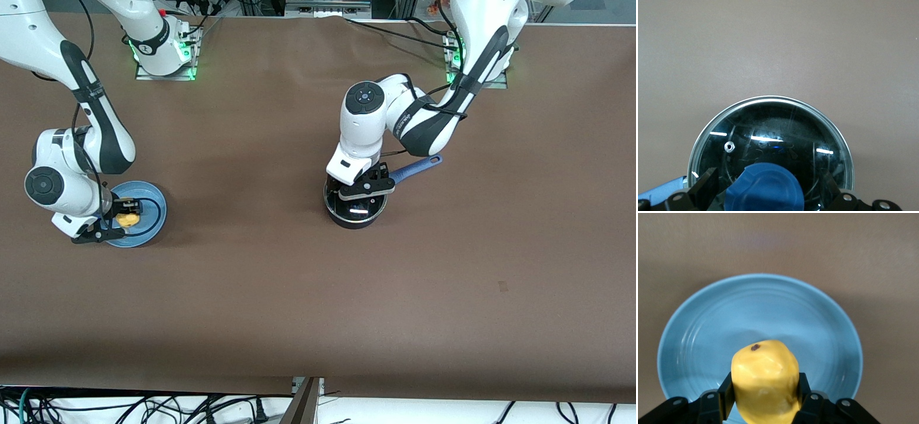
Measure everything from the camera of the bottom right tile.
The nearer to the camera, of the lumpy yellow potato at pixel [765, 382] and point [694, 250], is the lumpy yellow potato at pixel [765, 382].
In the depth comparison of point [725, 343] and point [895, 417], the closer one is point [725, 343].
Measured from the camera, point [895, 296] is 17.2 cm away.
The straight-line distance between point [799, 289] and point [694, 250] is 10.1 cm.
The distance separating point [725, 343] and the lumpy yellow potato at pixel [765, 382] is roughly 6.5 cm.
